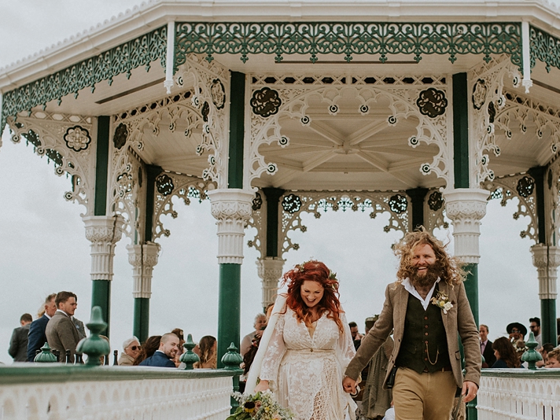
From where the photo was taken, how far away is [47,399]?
8.92 feet

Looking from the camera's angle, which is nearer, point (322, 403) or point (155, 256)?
point (322, 403)

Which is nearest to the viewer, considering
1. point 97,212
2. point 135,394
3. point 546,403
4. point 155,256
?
point 135,394

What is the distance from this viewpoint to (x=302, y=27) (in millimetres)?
8771

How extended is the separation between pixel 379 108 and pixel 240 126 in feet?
7.70

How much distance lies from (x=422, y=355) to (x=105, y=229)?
744cm

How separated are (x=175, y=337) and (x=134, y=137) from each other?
3.91 m

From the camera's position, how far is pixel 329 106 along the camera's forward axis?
10.0m

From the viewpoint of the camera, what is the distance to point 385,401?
919cm

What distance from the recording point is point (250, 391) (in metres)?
5.50

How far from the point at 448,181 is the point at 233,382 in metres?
3.79

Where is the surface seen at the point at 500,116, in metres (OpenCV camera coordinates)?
(2.87, -1.23, 10.23)

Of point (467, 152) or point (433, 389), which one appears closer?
point (433, 389)

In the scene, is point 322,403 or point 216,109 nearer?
point 322,403

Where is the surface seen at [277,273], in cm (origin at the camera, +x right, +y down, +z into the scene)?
(-5, 123, 1549)

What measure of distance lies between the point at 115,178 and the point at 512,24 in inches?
236

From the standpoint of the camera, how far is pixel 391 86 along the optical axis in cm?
977

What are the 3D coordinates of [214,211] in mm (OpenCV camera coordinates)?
(-773, 17, 9555)

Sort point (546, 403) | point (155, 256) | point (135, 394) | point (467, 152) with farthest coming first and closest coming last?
1. point (155, 256)
2. point (467, 152)
3. point (546, 403)
4. point (135, 394)

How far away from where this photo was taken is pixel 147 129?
12.5 m

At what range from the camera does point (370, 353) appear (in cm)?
516

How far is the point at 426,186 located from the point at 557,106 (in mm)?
4587

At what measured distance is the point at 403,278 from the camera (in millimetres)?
5246
